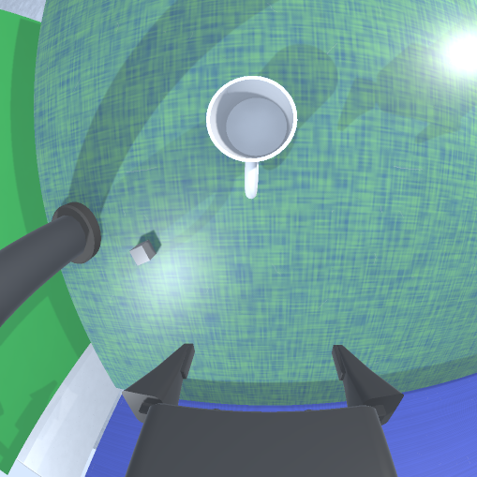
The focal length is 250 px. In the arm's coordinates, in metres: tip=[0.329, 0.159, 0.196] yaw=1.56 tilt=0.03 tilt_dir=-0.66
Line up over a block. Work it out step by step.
Block: pixel (142, 252)
Where the gripper would land: (266, 237)
Gap right in the picture ≈ -0.153 m
Gap up in the picture ≈ -0.014 m
Picture right, in the arm's axes = (cos(yaw), sin(yaw)) = (cos(1.56), sin(1.56)) = (0.011, 1.000)
Picture up, in the arm's axes = (-sin(yaw), cos(yaw)) = (-1.000, 0.011)
Move = gap right × picture right + gap up × picture up = -0.153 × (0.011, 1.000) + (-0.014) × (-1.000, 0.011) = (0.012, -0.153) m
Target = tip + move = (0.329, 0.159) + (0.012, -0.153) = (0.341, 0.006) m
Distance to move = √(0.012² + (-0.153)²) = 0.153 m
Already lined up (within 0.02 m)? 0.153 ≥ 0.02, so no
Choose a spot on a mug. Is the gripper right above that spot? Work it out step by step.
Mug: pixel (251, 123)
Where the gripper would land: (266, 237)
Gap right in the picture ≈ -0.017 m
Gap up in the picture ≈ 0.132 m
Picture right, in the arm's axes = (cos(yaw), sin(yaw)) = (cos(1.56), sin(1.56)) = (0.011, 1.000)
Picture up, in the arm's axes = (-sin(yaw), cos(yaw)) = (-1.000, 0.011)
Move = gap right × picture right + gap up × picture up = -0.017 × (0.011, 1.000) + 0.132 × (-1.000, 0.011) = (-0.132, -0.016) m
Target = tip + move = (0.329, 0.159) + (-0.132, -0.016) = (0.197, 0.143) m
Distance to move = √((-0.132)² + (-0.016)²) = 0.133 m
Lined up (within 0.02 m)? 0.133 ≥ 0.02, so no
